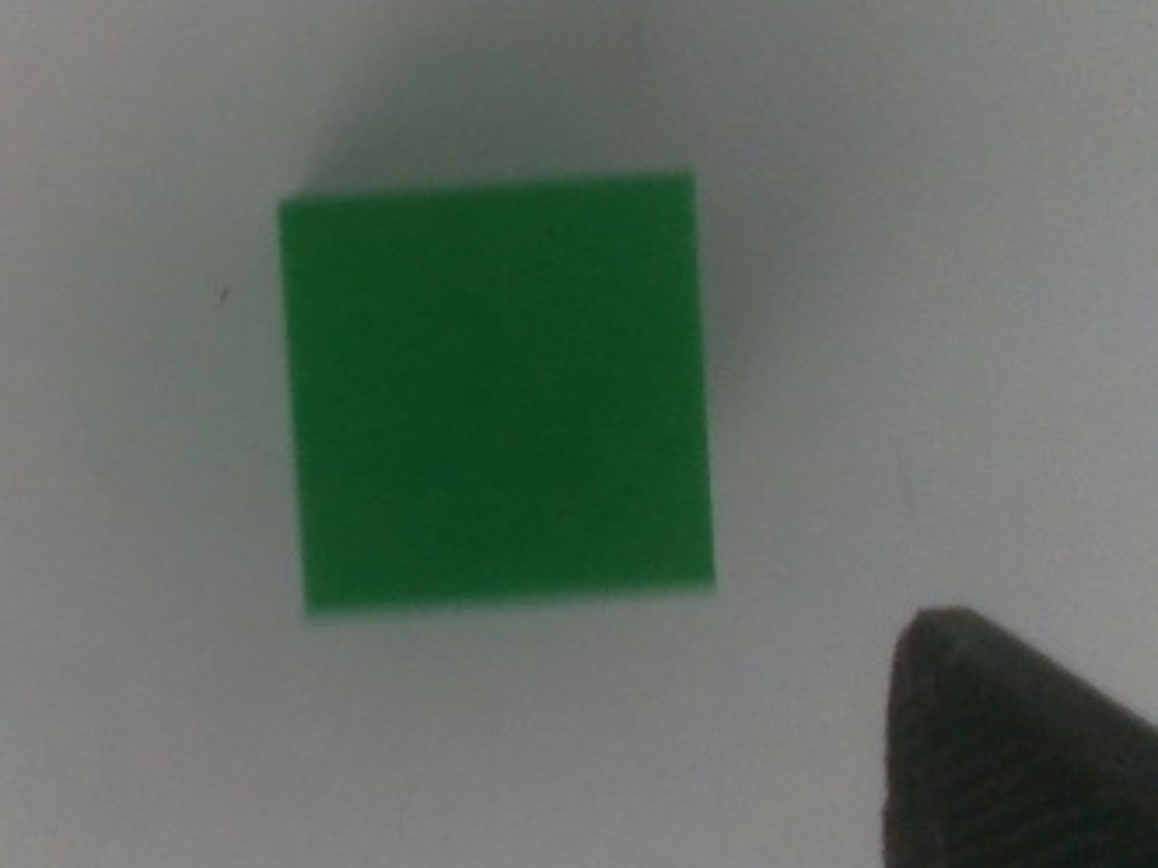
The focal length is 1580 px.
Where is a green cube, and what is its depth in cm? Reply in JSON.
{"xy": [495, 302], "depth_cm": 17.7}
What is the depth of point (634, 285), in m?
0.177
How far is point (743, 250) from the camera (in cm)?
23.0
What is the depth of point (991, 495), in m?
0.232
